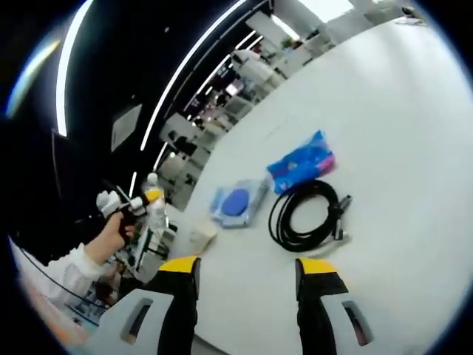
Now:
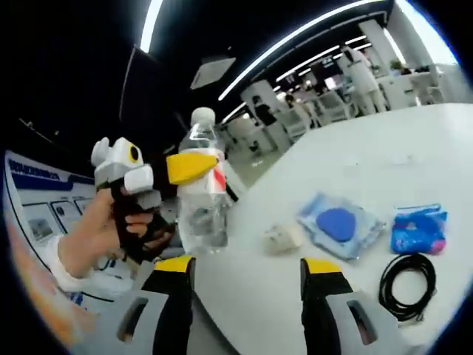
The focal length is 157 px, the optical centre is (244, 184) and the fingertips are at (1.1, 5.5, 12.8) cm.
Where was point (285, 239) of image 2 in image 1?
[198, 235]
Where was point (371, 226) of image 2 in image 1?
[258, 188]
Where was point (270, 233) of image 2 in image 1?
[189, 236]
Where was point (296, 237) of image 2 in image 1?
[207, 229]
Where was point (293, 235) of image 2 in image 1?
[202, 229]
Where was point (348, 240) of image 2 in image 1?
[244, 210]
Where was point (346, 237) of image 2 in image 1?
[243, 209]
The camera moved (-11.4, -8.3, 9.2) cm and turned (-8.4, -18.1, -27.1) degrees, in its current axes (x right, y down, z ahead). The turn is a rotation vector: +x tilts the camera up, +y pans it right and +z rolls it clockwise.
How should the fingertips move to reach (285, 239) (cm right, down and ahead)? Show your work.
In image 1: (198, 235)
Lens distortion: too large to triangulate
Estimated depth: about 30.6 cm
Right of the camera: about 8.6 cm
Down from the camera: about 11.4 cm
Offset = (right, down, depth) - fingertips = (8.6, 11.4, 30.6) - (1.1, 5.5, 12.8) = (7.5, 5.9, 17.8) cm
If I closed now, would that point be between the fingertips? no
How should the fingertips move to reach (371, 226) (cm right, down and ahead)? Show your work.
In image 1: (258, 188)
Lens distortion: too large to triangulate
Estimated depth: about 22.2 cm
Right of the camera: about 24.6 cm
Down from the camera: about 8.1 cm
Offset = (right, down, depth) - fingertips = (24.6, 8.1, 22.2) - (1.1, 5.5, 12.8) = (23.5, 2.6, 9.4) cm
If I closed now, would that point be between the fingertips? no
